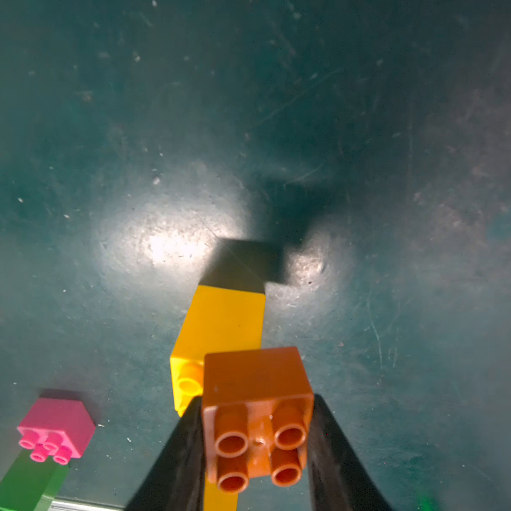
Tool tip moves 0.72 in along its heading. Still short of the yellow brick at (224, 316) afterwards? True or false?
True
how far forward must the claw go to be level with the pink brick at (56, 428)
2.0 in
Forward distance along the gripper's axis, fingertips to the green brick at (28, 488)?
2.1 in
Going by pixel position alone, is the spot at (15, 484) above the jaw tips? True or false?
False
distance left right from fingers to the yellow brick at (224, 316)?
Left: 0.4 in
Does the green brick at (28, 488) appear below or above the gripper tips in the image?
Below
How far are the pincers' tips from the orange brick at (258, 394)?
1.0 in
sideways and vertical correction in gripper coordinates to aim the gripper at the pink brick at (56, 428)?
Left: 4.8 in, down: 3.4 in
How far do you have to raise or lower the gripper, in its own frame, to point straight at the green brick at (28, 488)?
Down: 6.0 in
